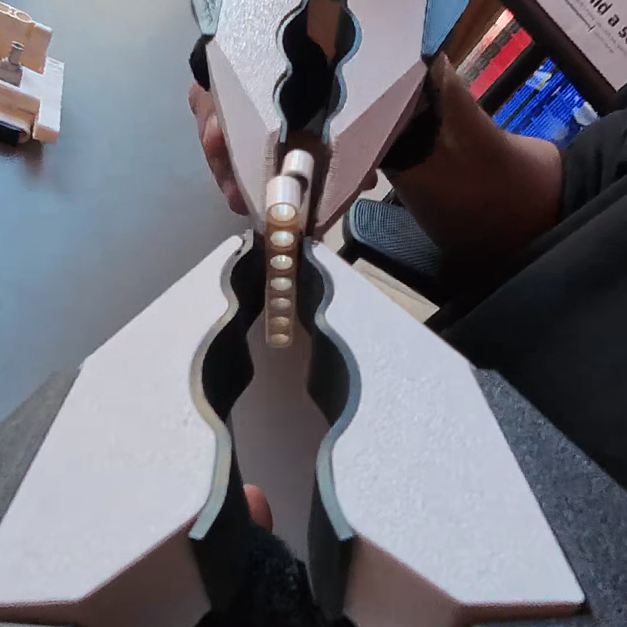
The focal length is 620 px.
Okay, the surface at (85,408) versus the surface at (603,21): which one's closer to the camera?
the surface at (85,408)
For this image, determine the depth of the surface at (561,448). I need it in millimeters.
around 84 millimeters
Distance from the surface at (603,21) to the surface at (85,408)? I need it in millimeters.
around 666 millimeters
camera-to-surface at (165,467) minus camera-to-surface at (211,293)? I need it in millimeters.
around -34 millimeters
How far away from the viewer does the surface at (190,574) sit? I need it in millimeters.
around 68 millimeters
